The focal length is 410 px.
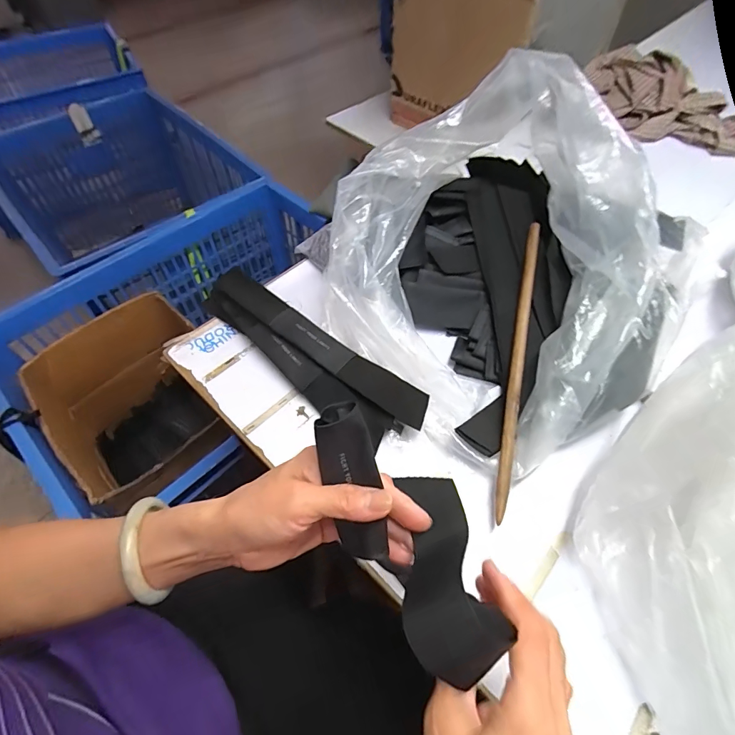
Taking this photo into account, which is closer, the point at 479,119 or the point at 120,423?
the point at 479,119

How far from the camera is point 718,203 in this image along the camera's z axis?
59.6 cm

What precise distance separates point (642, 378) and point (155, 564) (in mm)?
441

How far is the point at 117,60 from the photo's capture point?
1658 millimetres

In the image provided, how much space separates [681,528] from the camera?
0.939ft

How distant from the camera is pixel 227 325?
50.8 cm

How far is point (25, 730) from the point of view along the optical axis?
184mm

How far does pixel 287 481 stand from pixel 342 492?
3.5 centimetres

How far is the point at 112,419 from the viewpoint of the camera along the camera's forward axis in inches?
39.17

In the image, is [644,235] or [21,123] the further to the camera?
[21,123]

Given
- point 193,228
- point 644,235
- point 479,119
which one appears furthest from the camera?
point 193,228

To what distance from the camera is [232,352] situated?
488 mm

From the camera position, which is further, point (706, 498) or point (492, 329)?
point (492, 329)

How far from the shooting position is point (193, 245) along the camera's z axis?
1.092m

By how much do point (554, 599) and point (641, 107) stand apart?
858 mm

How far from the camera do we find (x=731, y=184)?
62.8 centimetres

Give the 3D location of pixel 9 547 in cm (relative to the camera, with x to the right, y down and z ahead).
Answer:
(-24.2, 12.2, 27.4)

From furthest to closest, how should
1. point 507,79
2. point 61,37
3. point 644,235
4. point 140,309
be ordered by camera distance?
point 61,37 → point 140,309 → point 507,79 → point 644,235

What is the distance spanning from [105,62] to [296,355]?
205.7 centimetres

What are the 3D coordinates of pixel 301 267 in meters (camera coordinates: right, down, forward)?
(-0.094, -0.141, 0.574)

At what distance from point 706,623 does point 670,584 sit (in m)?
0.027

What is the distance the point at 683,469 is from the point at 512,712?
0.658ft

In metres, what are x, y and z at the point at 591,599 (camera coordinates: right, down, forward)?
(0.189, 0.195, 0.342)
